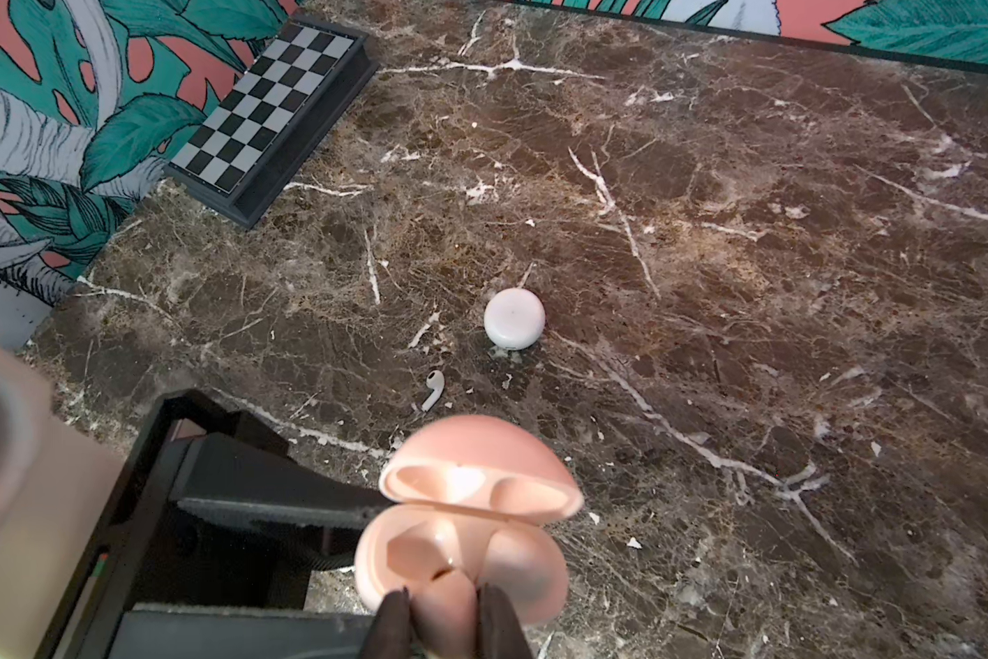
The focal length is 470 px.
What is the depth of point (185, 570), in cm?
12.9
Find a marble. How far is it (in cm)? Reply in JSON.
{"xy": [810, 241], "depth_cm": 36.3}
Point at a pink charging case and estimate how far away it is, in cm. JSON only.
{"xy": [479, 483], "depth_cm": 10.4}
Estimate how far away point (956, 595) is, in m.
0.267
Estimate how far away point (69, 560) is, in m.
0.123
